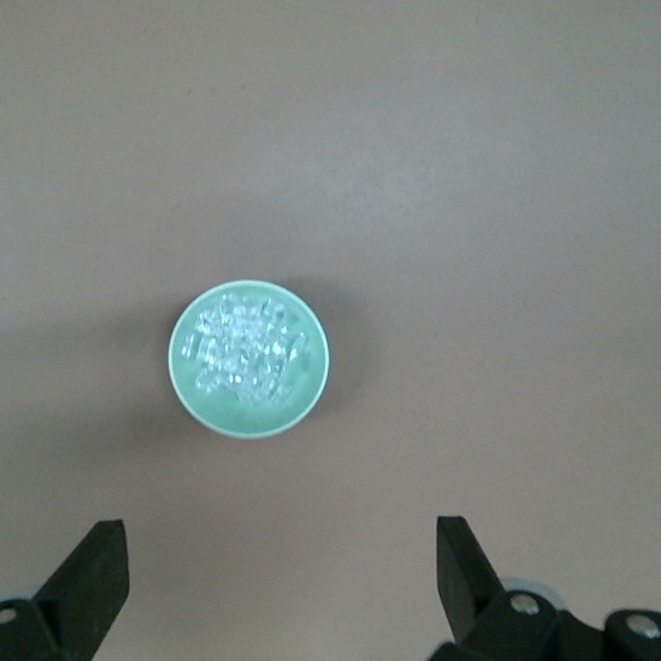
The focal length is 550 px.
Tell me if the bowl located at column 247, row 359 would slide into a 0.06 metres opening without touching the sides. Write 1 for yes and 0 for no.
0
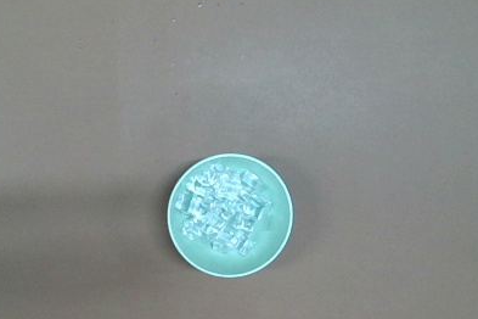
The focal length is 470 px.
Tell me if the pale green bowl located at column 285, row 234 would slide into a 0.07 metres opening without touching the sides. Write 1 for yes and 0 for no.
0
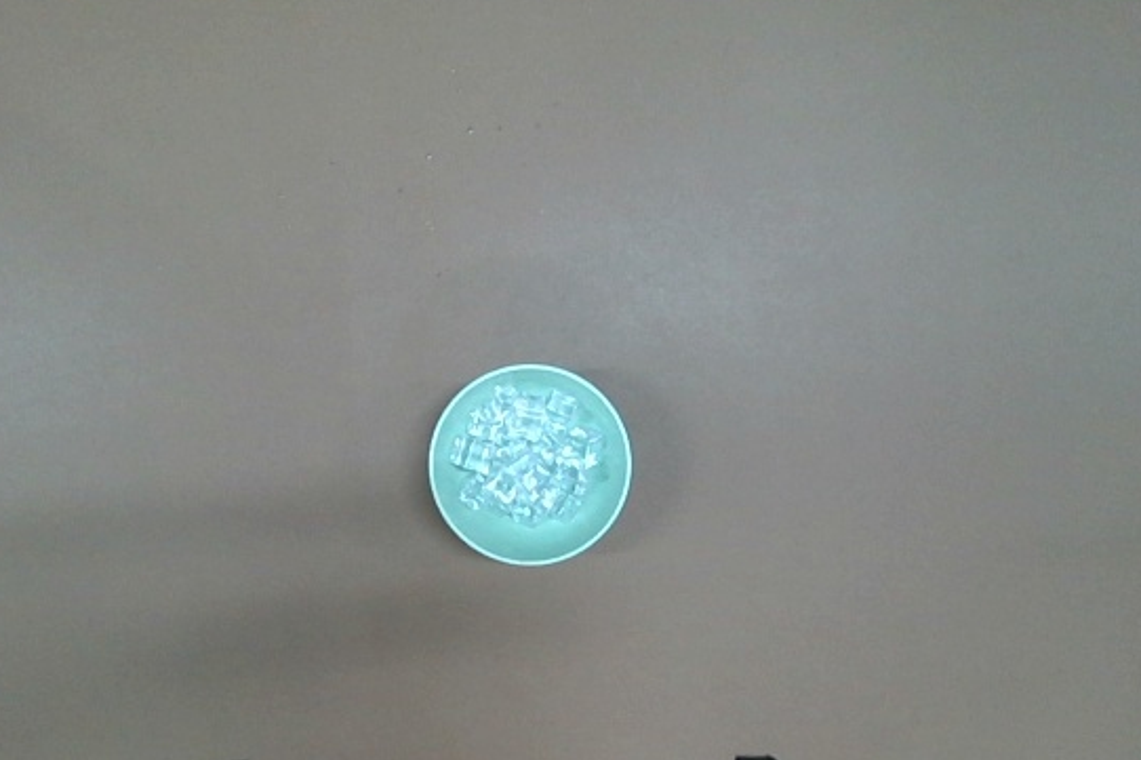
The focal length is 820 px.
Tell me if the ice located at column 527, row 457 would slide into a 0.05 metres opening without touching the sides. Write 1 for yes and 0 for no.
0
